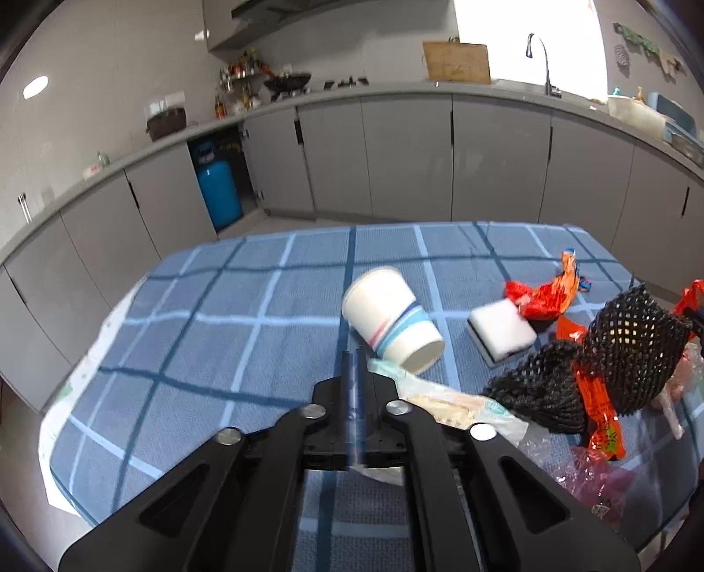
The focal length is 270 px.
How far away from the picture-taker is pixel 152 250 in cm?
115.1

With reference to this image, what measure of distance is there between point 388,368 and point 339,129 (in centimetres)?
132.5

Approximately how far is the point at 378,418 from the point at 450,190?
49.58 inches

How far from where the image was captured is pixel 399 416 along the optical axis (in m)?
0.073

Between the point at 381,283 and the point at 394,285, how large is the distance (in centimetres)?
1.2

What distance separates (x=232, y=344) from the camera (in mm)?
289

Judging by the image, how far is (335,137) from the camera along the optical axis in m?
1.237

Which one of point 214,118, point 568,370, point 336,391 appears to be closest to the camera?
point 336,391

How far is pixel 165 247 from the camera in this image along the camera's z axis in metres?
1.224

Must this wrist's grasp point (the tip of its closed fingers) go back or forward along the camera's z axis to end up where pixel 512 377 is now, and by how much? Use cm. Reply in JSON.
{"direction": "forward", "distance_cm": 3.7}

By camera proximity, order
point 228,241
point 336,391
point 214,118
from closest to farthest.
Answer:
point 336,391 → point 228,241 → point 214,118

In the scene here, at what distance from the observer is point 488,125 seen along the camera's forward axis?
33.77 inches

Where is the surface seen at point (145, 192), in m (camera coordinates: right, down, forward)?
(-1.027, -0.489, 1.026)

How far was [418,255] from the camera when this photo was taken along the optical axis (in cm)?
37.2

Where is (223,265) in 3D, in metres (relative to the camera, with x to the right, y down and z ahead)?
(-0.212, -0.041, 0.424)

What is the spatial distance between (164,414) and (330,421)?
248mm

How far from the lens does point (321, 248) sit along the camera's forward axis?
424mm

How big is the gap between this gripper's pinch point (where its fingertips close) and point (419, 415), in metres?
0.061

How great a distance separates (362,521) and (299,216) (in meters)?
1.726

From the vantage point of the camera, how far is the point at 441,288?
314 millimetres

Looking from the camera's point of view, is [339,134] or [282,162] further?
[282,162]

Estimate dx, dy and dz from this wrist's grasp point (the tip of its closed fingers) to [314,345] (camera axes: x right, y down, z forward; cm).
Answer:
(-3.6, 2.4, 14.8)

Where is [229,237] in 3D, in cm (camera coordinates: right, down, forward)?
(-79.1, -34.3, 165.5)

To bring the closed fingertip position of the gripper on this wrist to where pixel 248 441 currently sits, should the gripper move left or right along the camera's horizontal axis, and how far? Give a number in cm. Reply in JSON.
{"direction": "left", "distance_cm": 2.9}

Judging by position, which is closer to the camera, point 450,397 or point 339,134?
point 450,397

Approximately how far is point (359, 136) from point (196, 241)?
1076 millimetres

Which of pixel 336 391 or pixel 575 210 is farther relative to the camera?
pixel 575 210
